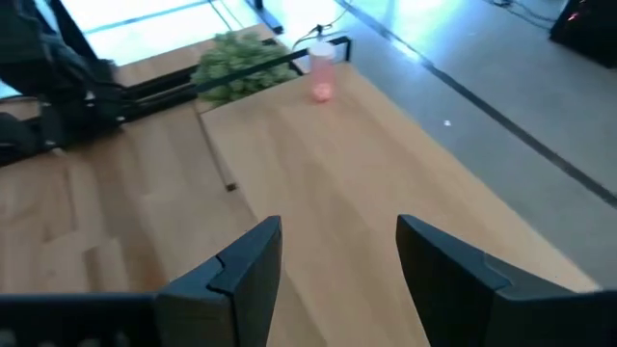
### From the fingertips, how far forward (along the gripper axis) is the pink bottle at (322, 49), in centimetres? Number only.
24.5

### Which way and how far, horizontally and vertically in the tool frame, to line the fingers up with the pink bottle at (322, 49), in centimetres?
0.3 left, 6.3 up

